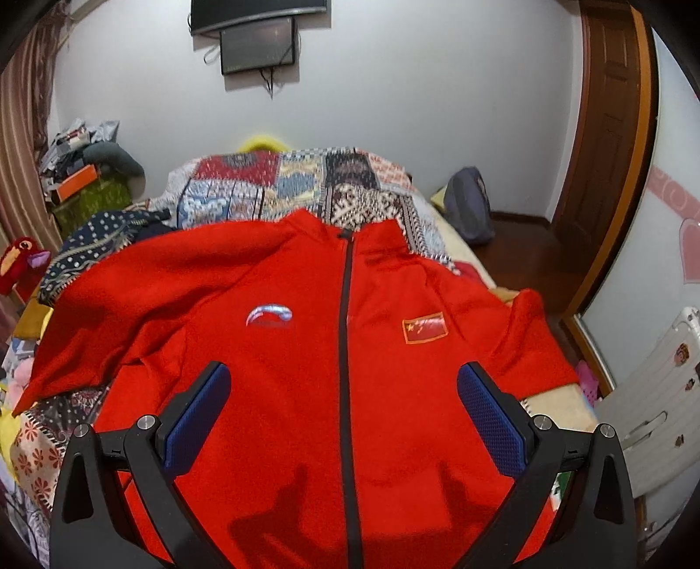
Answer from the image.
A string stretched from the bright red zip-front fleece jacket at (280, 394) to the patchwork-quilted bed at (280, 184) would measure twenty-four inches.
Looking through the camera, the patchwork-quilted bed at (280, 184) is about twenty-seven inches away.
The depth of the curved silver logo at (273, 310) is thirteen inches.
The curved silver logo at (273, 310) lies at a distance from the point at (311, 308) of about two inches.
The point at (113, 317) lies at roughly ten inches from the camera.
